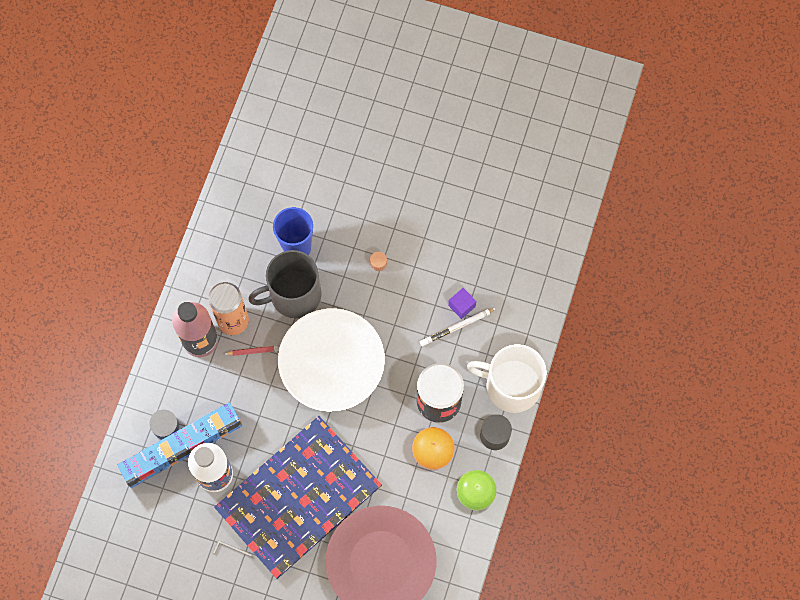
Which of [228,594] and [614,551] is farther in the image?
[614,551]

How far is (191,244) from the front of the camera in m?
2.621

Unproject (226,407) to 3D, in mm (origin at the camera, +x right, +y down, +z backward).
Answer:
(-282, 175, -2494)

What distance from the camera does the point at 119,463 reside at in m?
2.467

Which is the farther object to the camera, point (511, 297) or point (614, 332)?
point (614, 332)

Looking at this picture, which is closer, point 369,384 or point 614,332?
point 369,384

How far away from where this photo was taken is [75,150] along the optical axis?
131.03 inches

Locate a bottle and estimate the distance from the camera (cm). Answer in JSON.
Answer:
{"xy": [210, 467], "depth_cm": 237.9}

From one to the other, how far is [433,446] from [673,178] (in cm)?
112.5

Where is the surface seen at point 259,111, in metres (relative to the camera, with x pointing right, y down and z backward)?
(-0.247, -0.331, -2.695)

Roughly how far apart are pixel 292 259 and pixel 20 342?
91.0 centimetres

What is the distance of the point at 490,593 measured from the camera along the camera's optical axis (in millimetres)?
3044

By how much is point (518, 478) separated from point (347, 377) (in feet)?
2.277

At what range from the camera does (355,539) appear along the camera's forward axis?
8.086 feet

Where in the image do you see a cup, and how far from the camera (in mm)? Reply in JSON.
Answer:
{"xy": [294, 229], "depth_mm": 2596}

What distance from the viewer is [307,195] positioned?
2648 millimetres

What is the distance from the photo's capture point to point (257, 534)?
2460mm

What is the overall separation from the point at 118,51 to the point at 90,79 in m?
0.089

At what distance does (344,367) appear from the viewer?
8.373 ft
